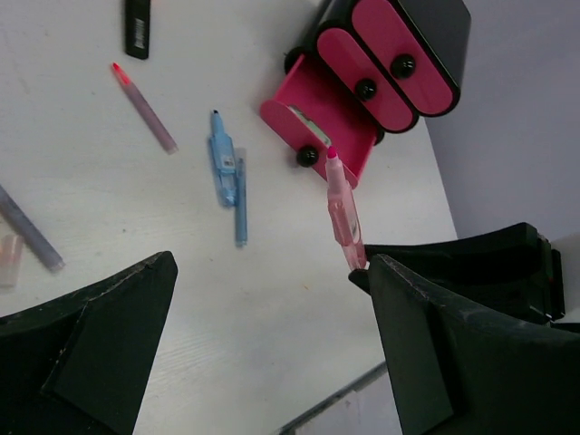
- How far are the blue pen near 222,147 and the drawer knob near 403,63 from each other?
- Somewhere around 23.8 centimeters.
- How big is the blue pen near 222,147 along its longest side?
- Estimated 11.6 centimeters.
- open gripper how much for the blue pen near 222,147?
- It measures about 2.5 centimeters.
- What depth would a depth sensor at the camera report for the blue pen near 222,147?
- Around 41.1 centimeters.
- distance camera the drawer knob near 403,63
- Estimated at 42.3 centimeters.
